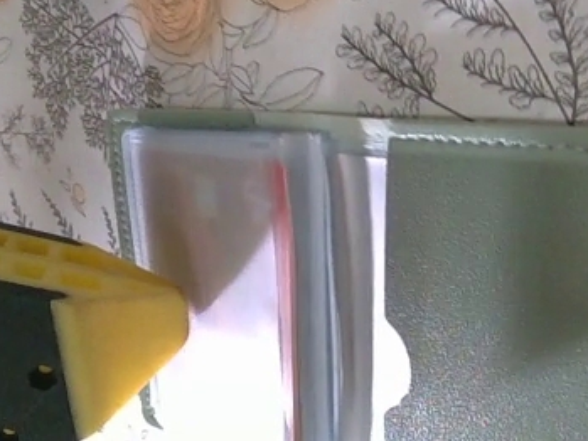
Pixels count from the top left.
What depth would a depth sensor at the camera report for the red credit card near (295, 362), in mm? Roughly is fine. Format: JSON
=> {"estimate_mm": 159}
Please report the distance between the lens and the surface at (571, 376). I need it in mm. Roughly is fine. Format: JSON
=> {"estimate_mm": 118}
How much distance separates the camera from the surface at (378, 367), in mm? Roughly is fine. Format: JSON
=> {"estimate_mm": 145}
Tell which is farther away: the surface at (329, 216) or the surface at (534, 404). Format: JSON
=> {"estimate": "surface at (329, 216)"}
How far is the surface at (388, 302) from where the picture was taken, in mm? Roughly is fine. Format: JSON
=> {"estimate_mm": 142}
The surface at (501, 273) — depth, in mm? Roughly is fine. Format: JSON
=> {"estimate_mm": 126}
